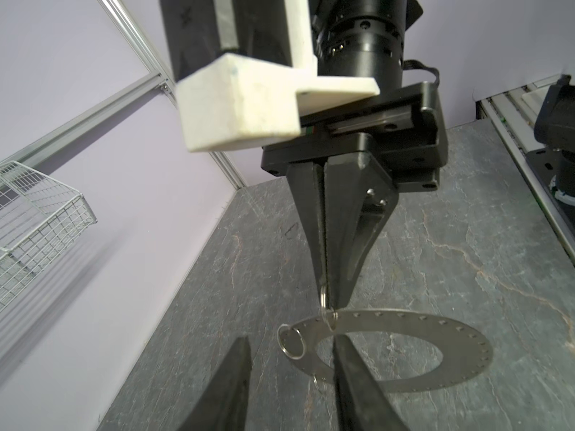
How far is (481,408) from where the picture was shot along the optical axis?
9.31 inches

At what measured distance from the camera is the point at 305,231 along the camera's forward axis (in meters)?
0.139

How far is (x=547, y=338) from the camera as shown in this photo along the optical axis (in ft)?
0.808

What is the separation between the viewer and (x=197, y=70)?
0.065 meters

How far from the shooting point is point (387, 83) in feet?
0.429

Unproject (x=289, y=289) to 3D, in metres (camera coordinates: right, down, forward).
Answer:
(0.004, 0.126, 0.447)

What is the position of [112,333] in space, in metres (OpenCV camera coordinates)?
(-0.372, 0.235, 0.516)

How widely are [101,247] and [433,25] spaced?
2.702 ft

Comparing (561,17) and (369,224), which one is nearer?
(369,224)

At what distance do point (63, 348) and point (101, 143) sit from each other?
40.0 cm

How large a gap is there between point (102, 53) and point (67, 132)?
22.9 cm

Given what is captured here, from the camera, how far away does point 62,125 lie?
1.581ft

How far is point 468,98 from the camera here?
557 mm

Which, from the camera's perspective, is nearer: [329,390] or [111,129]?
[329,390]

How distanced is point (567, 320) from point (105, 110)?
82.2cm

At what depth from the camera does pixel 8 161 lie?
15.65 inches
